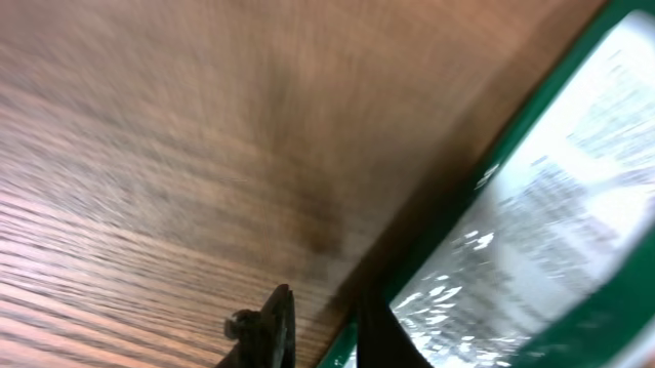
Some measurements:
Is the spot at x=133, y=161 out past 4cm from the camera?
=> Yep
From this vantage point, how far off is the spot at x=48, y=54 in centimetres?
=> About 8.1cm
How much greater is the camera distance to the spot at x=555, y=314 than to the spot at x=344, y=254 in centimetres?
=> About 2.2cm
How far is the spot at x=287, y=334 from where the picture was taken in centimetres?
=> About 7.4cm
